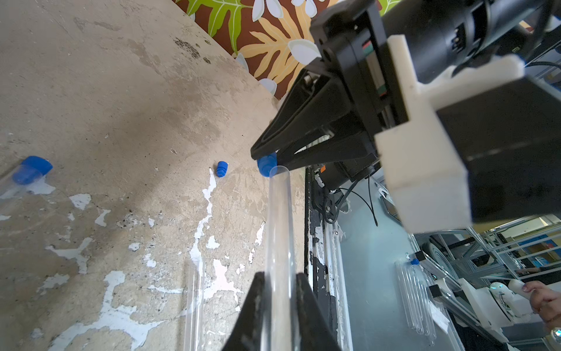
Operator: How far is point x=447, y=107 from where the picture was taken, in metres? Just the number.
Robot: 0.07
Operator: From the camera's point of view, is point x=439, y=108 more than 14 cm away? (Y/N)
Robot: N
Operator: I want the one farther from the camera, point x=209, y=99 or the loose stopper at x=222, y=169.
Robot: point x=209, y=99
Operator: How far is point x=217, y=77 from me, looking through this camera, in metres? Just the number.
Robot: 0.46
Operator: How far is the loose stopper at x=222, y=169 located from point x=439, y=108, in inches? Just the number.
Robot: 11
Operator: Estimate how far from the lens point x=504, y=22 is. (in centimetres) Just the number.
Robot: 12
